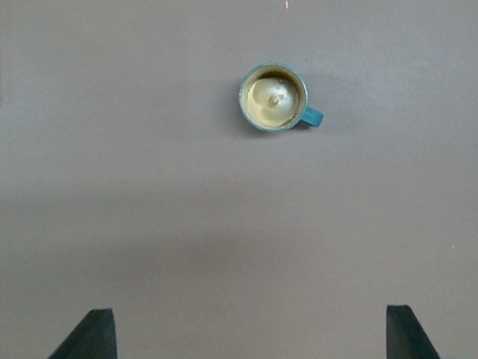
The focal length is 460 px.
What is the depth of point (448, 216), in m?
0.652
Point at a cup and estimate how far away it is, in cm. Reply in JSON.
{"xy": [272, 92], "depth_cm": 62.4}
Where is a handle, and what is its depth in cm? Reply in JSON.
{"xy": [311, 116], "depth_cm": 61.7}
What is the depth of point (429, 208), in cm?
65.1
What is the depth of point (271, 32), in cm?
63.7
